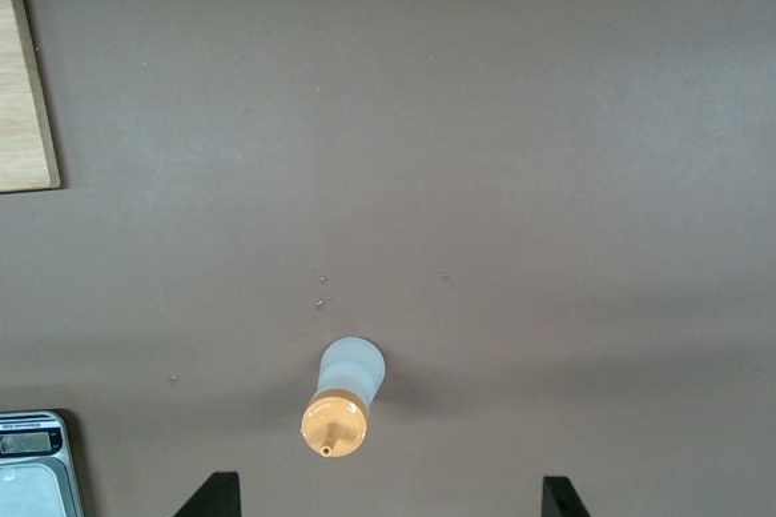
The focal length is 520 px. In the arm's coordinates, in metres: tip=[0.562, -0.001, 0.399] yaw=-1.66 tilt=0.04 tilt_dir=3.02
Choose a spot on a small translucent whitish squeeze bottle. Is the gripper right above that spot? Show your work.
Small translucent whitish squeeze bottle: at (336, 420)
Where the gripper would land: (416, 297)
Gap right in the picture ≈ -0.063 m
Gap up in the picture ≈ -0.075 m
Picture right, in the arm's axes = (cos(yaw), sin(yaw)) = (cos(-1.66), sin(-1.66)) = (-0.089, -0.996)
Picture up, in the arm's axes = (-sin(yaw), cos(yaw)) = (0.996, -0.089)
Move = gap right × picture right + gap up × picture up = -0.063 × (-0.089, -0.996) + (-0.075) × (0.996, -0.089) = (-0.069, 0.069) m
Goal = tip + move = (0.562, -0.001) + (-0.069, 0.069) = (0.493, 0.068) m
Length of the move = √((-0.069)² + 0.069²) = 0.098 m
Lined up (within 0.02 m)? 0.098 ≥ 0.02, so no
